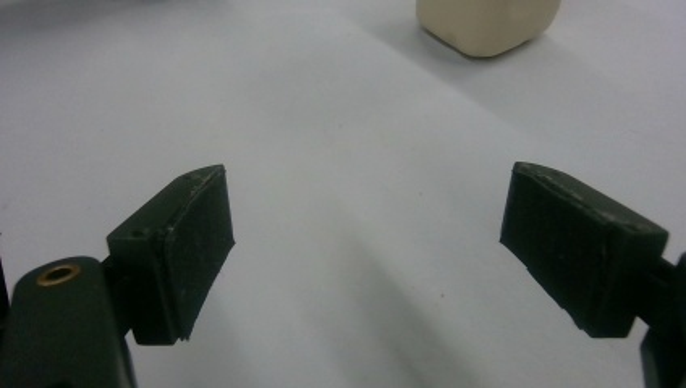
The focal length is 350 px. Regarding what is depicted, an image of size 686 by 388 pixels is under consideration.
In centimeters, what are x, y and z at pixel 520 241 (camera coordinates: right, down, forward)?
(4.8, 1.3, 9.4)

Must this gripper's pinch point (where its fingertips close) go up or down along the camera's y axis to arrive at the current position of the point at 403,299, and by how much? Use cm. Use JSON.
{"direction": "down", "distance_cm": 3.9}

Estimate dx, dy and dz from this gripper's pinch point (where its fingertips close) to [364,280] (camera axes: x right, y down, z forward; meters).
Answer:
(0.001, 0.032, 0.045)

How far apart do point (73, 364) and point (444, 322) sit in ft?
0.419

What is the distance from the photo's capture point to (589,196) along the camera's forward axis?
0.078 m

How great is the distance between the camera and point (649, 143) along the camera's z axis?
7.60 inches

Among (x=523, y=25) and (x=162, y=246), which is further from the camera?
(x=523, y=25)

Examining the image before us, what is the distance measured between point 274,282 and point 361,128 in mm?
107

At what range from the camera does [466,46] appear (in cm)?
24.2

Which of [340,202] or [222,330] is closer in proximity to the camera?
[222,330]

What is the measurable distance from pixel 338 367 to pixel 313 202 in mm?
81

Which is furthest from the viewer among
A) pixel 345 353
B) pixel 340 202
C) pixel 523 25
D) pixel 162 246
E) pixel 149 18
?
pixel 149 18

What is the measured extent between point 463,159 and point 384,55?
0.368ft

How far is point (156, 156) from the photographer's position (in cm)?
21.4

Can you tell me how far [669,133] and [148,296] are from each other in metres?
0.261

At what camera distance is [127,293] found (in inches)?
2.69

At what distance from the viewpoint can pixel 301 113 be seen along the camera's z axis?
22.8 cm

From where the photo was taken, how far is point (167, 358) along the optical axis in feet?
0.467

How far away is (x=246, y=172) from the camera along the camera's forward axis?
0.661ft

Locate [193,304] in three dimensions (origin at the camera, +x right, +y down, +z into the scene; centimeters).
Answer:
(-3.3, 2.5, 7.7)

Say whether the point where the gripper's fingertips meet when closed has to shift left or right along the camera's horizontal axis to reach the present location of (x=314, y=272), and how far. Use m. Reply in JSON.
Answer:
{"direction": "left", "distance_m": 0.022}

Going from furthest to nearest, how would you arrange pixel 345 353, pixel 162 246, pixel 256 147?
pixel 256 147 → pixel 345 353 → pixel 162 246

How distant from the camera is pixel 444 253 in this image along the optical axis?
0.163 m

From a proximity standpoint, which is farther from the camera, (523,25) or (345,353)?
(523,25)

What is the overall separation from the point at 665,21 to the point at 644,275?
1.003 feet

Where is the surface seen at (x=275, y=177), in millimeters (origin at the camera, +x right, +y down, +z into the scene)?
(-37, -9, 198)

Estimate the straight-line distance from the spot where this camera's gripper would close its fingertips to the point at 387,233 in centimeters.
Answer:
6.2
